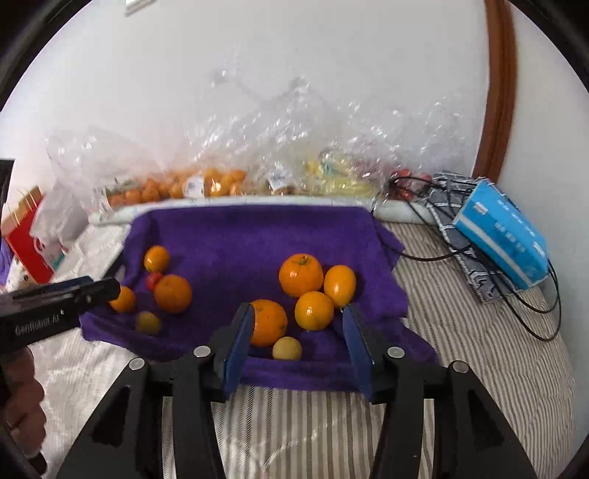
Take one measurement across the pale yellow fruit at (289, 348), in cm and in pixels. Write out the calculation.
Physical span ≈ 2.3 cm
Edges: (272, 347), (302, 349)
Apparent span = √((302 - 272)² + (349 - 347)²) = 30 px
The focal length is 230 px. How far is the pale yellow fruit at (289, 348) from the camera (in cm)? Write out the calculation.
Depth = focal length · physical span / apparent span = 230 · 2.3 / 30 = 17.6 cm
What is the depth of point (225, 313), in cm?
21.2
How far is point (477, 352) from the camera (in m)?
0.163
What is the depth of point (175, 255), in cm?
27.3
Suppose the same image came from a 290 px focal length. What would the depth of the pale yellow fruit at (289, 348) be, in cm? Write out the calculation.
Depth = focal length · physical span / apparent span = 290 · 2.3 / 30 = 22.2 cm
